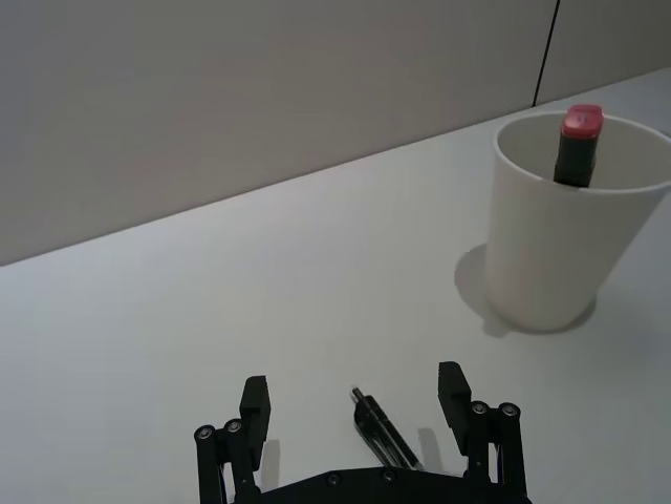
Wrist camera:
I need the actual distance from the spot at 21,152 to the spot at 404,229, not the on-screen one. Give it in inches. Just the number. Answer: 12.6
Compute the depth of the spot at 21,152 in camera coordinates. Give it in inches. Just the number. Answer: 12.6
what depth is the spot at 404,229 at
Give it in inches. Just the number. Answer: 15.0
